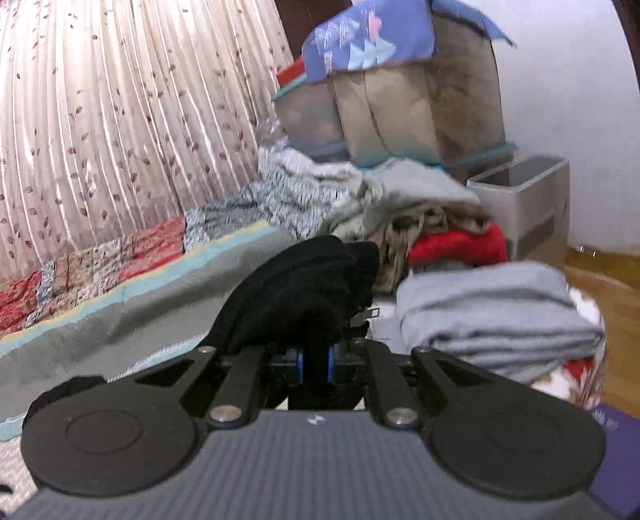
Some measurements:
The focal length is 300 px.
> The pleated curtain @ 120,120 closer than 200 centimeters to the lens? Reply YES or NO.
YES.
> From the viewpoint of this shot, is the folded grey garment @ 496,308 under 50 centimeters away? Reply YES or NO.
YES.
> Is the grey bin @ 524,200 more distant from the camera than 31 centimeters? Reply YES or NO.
YES.
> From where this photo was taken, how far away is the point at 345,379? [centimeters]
About 9.1 centimeters.
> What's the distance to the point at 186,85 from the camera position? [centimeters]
About 117.0 centimeters.
